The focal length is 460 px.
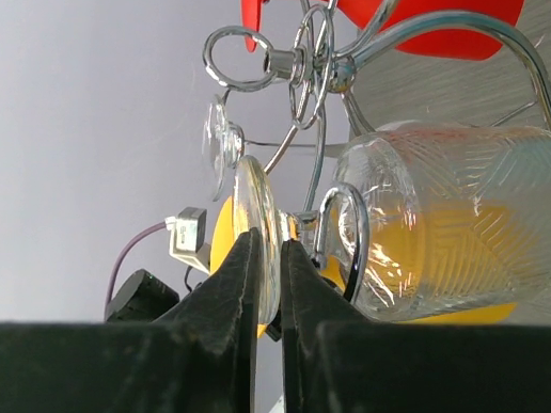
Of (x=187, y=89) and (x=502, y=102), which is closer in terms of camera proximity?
(x=502, y=102)

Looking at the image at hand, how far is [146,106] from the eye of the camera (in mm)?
842

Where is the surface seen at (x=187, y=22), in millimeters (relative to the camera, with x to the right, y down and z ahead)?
(-165, -345, 858)

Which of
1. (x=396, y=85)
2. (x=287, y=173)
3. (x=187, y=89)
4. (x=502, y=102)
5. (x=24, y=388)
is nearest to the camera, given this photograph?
(x=24, y=388)

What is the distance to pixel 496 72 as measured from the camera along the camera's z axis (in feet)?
1.75

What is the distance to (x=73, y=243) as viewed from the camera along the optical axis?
2.671ft

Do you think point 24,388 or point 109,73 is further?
point 109,73

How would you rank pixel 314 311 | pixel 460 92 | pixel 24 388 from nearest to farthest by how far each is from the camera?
pixel 24 388 < pixel 314 311 < pixel 460 92

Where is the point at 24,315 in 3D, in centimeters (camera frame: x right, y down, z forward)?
(-43.0, 18.6, 79.4)

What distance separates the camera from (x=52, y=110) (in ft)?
2.61

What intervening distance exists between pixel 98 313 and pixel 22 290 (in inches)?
5.14

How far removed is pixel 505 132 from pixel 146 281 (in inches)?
16.36

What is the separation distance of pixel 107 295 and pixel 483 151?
0.77 metres

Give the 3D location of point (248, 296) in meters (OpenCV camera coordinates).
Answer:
(-0.006, 0.018, 0.095)

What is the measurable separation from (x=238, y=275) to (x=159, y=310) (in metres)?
0.41

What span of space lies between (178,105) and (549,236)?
78.6 centimetres

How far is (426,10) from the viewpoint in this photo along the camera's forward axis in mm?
284

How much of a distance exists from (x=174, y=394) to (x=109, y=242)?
84.8 cm

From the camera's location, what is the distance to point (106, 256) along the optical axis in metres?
0.83

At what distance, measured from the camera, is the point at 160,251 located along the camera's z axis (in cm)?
85.7

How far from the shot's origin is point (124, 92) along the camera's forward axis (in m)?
0.83

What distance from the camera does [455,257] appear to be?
141 mm

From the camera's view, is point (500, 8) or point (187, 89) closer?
point (500, 8)
